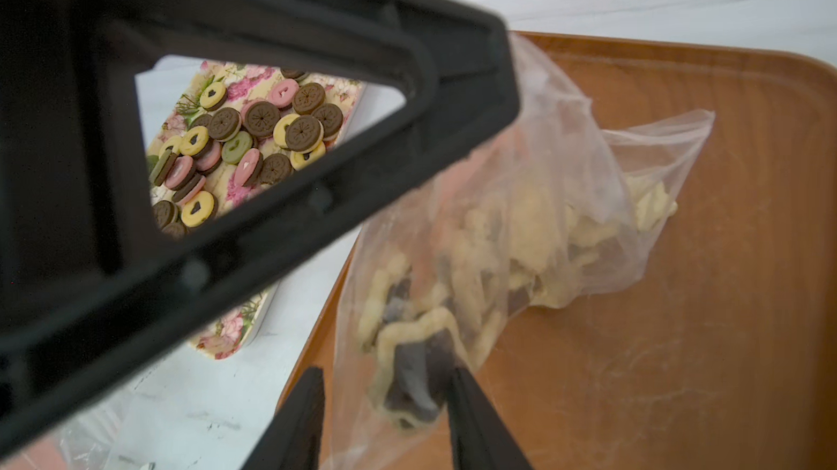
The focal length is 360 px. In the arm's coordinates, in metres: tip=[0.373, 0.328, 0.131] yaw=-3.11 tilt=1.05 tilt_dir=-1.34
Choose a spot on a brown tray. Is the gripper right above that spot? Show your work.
Brown tray: pixel (670, 395)
Where the gripper would land: (458, 411)
Error right in the image ≈ 0.095 m
Error up in the image ≈ 0.006 m
Image right, in the arm's axes = (cos(yaw), sin(yaw)) = (cos(-3.11), sin(-3.11)) = (-1.000, -0.032)
Image up, in the arm's axes = (-sin(yaw), cos(yaw)) = (0.032, -1.000)
Move = error right × image right + error up × image up = 0.095 × (-1.000, -0.032) + 0.006 × (0.032, -1.000) = (-0.095, -0.009) m
Goal = tip + move = (0.373, 0.328) + (-0.095, -0.009) = (0.278, 0.319) m
Distance to move = √((-0.095)² + (-0.009)²) = 0.095 m
Lined up (within 0.02 m)? 0.095 ≥ 0.02, so no
